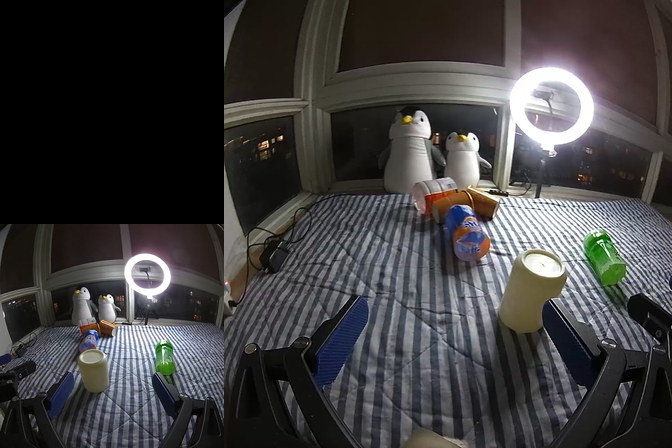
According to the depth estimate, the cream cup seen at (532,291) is 21.9 cm from the camera.
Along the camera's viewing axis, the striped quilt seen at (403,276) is 34.4 cm out.
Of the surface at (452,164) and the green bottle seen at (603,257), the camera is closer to the green bottle seen at (603,257).
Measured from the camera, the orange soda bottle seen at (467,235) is 36.2 cm away.
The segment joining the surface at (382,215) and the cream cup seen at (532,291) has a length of 42.6 cm.
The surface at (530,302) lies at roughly 22.4 cm from the camera.
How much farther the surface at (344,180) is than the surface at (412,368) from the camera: 59.5 cm.
